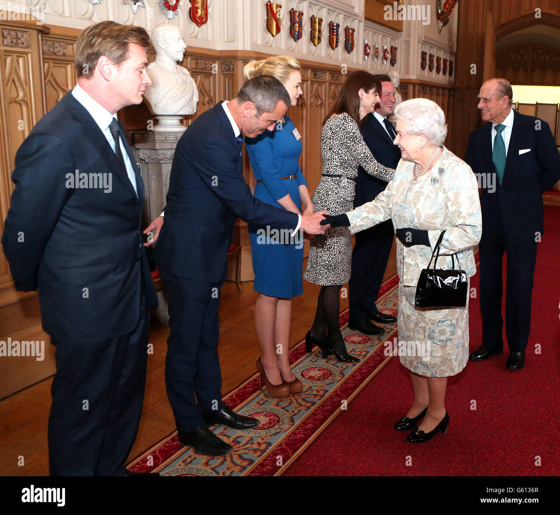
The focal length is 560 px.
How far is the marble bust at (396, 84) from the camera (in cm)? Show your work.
Endpoints: (391, 69), (401, 102)
Real size ≈ 38.2 cm
Apparent size = √((401 - 391)² + (102 - 69)²) = 34 px
Distance = focal length × real size / apparent size = 560 × 38.2 / 34 = 629.2 cm
